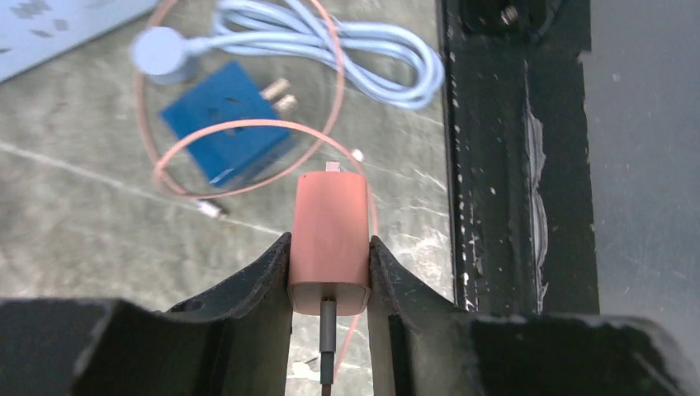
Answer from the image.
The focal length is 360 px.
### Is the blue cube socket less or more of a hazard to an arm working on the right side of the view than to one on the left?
Less.

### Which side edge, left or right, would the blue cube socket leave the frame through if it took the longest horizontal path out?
Right.

